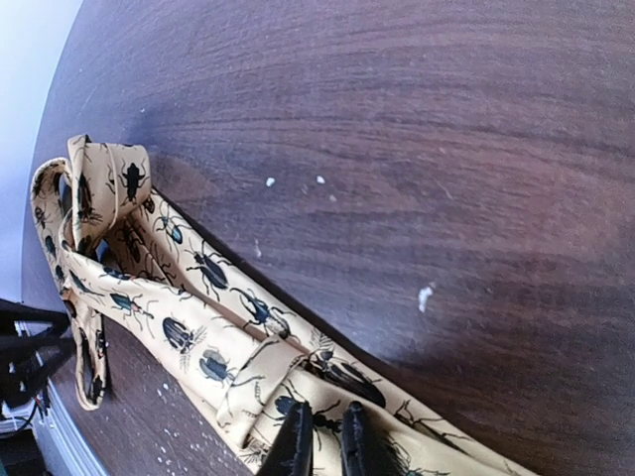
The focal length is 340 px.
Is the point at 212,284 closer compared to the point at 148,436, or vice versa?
the point at 212,284

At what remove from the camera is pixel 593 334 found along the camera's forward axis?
62mm

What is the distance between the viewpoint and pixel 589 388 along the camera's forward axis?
0.061 m

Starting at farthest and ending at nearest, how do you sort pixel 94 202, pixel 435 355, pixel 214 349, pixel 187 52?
1. pixel 187 52
2. pixel 94 202
3. pixel 214 349
4. pixel 435 355

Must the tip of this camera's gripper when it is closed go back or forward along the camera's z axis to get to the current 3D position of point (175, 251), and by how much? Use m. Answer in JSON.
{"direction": "forward", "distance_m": 0.047}

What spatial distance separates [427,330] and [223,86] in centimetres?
13.1

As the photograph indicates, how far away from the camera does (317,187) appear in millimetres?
108

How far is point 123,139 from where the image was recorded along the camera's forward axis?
195 mm

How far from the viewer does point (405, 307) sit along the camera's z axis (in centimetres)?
9.1

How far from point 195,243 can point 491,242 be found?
0.364 feet

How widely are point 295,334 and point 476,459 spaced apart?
68 mm

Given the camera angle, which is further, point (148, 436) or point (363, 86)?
point (148, 436)

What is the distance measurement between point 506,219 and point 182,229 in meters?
0.126

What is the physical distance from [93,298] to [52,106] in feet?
1.549

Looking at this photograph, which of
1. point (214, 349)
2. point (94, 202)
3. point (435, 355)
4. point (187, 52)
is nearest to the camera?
point (435, 355)

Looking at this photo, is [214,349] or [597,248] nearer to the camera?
[597,248]

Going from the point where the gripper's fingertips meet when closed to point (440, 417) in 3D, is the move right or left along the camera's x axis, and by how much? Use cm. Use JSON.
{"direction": "right", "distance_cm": 3.1}

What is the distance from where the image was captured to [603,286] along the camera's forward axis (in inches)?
2.45

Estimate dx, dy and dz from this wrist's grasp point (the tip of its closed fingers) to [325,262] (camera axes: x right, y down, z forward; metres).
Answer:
(-0.001, -0.046, 0.013)

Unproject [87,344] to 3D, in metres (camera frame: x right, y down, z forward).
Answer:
(-0.183, 0.084, 0.208)

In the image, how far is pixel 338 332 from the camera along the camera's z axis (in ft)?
0.332

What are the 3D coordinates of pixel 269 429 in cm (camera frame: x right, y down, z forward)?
(-1.8, 6.4, 9.8)

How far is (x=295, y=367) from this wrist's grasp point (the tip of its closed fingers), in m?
0.018

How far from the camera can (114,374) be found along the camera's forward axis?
19.0 centimetres

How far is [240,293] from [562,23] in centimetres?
13.9

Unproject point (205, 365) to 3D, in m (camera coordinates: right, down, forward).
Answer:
(-0.041, 0.045, 0.108)

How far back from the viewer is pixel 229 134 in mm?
134
